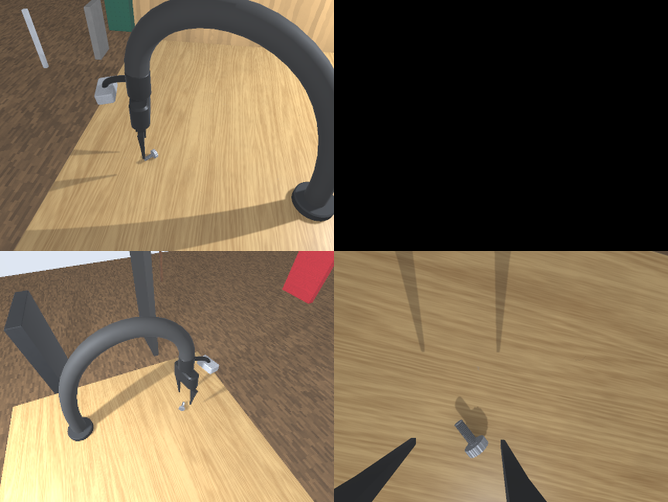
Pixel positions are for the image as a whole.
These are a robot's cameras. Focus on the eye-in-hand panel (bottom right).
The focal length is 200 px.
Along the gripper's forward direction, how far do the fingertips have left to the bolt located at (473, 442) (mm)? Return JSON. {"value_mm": 34}
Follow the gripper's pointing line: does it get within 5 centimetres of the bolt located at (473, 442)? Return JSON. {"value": true}
